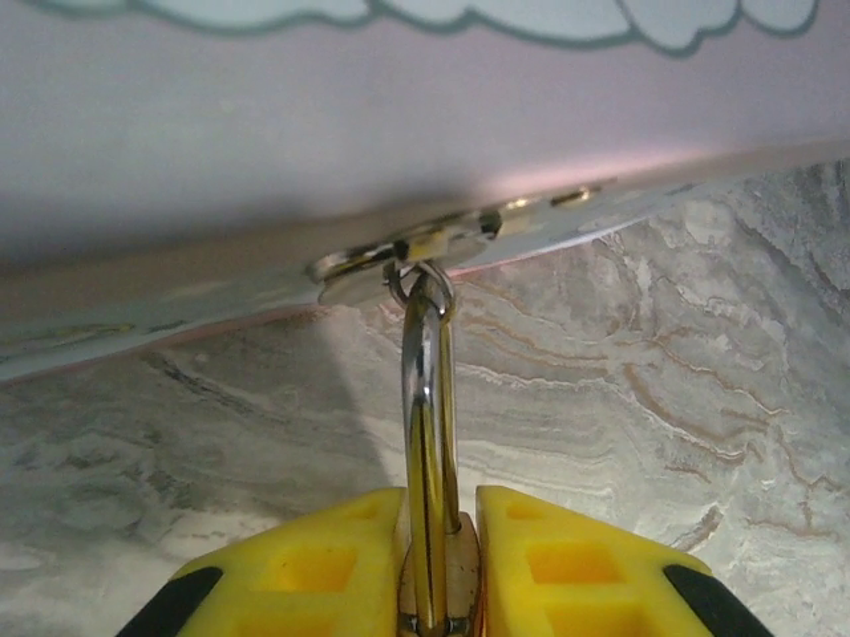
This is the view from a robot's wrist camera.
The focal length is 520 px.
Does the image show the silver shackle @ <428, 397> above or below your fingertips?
above
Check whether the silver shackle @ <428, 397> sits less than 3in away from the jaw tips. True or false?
true
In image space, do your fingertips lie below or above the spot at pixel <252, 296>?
below
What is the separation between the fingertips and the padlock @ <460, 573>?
26mm
